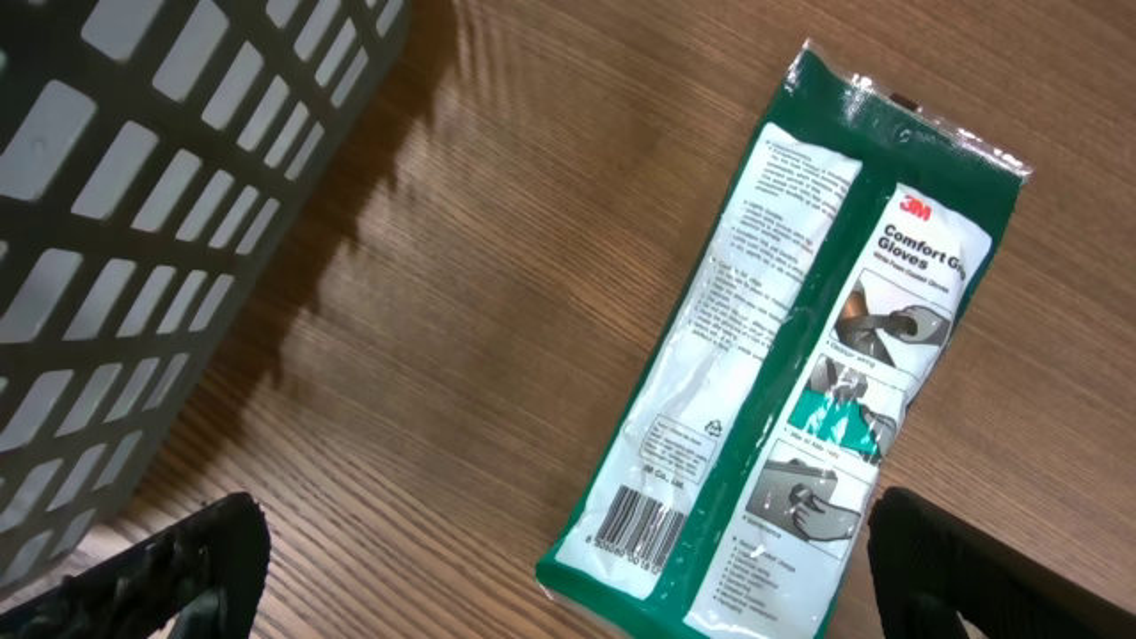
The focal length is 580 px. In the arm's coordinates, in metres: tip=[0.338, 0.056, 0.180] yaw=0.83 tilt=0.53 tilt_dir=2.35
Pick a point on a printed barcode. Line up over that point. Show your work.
Printed barcode: pixel (641, 529)
Spot straight below the gripper: (555, 418)
Offset right in the picture ≈ 0.042 m
Offset up in the picture ≈ -0.050 m
Picture right, in the arm's axes = (cos(yaw), sin(yaw)) = (cos(0.83), sin(0.83)) = (0.675, 0.738)
Picture up, in the arm's axes = (-sin(yaw), cos(yaw)) = (-0.738, 0.675)
Move = offset right * picture right + offset up * picture up = 0.042 * (0.675, 0.738) + (-0.050) * (-0.738, 0.675) = (0.065, -0.003) m
New position = tip + move = (0.338, 0.056) + (0.065, -0.003) = (0.403, 0.053) m
Distance to move = sqrt(0.065^2 + (-0.003)^2) = 0.065 m
Lined up before moving (within 0.02 m)? 0.065 >= 0.02, so no
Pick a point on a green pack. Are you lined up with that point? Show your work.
Green pack: pixel (700, 551)
Spot straight below the gripper: (555, 418)
Offset right in the picture ≈ 0.069 m
Offset up in the picture ≈ -0.060 m
Picture right, in the arm's axes = (cos(yaw), sin(yaw)) = (cos(0.83), sin(0.83)) = (0.675, 0.738)
Picture up, in the arm's axes = (-sin(yaw), cos(yaw)) = (-0.738, 0.675)
Move = offset right * picture right + offset up * picture up = 0.069 * (0.675, 0.738) + (-0.060) * (-0.738, 0.675) = (0.091, 0.010) m
New position = tip + move = (0.338, 0.056) + (0.091, 0.010) = (0.429, 0.066) m
Distance to move = sqrt(0.091^2 + 0.010^2) = 0.092 m
Lined up (within 0.02 m)? 0.092 >= 0.02, so no
